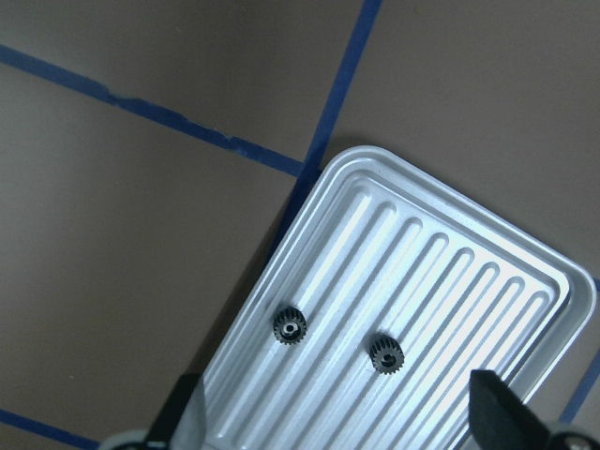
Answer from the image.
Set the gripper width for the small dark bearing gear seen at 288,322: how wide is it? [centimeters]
A gripper closing on the small dark bearing gear seen at 288,322 needs an opening of about 2.0 centimeters.
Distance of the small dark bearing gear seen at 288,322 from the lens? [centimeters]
The small dark bearing gear seen at 288,322 appears at a camera distance of 27.6 centimeters.
